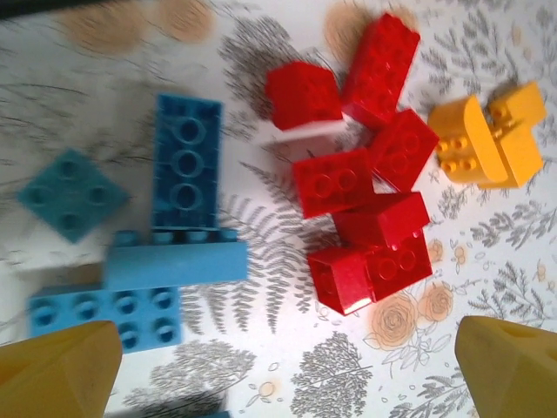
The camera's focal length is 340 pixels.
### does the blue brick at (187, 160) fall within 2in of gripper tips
nope

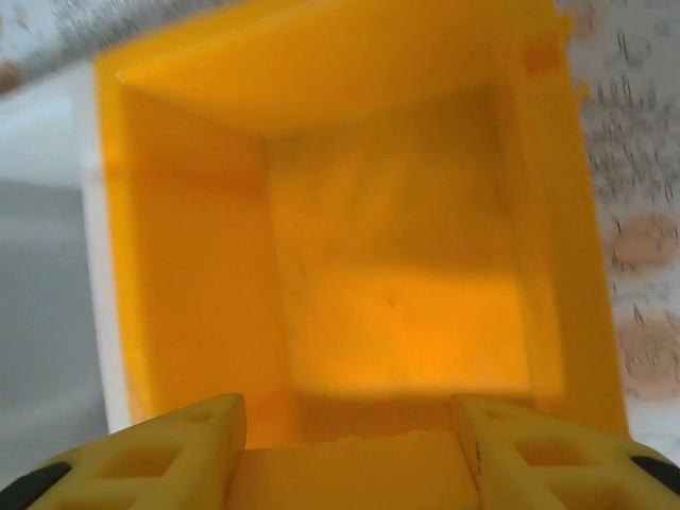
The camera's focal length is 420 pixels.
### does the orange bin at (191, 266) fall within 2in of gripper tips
nope

